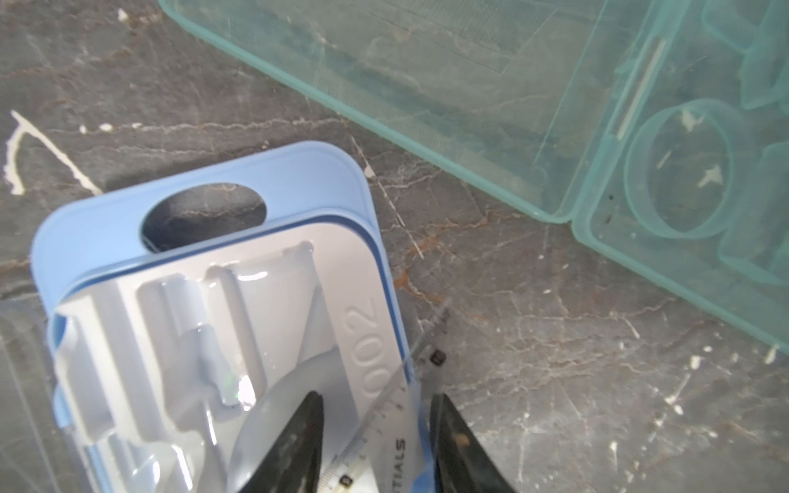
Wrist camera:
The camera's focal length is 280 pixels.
how far left or right do the fingers have to go to be in line with the ruler
Use cm.
=> right by 0.3 cm
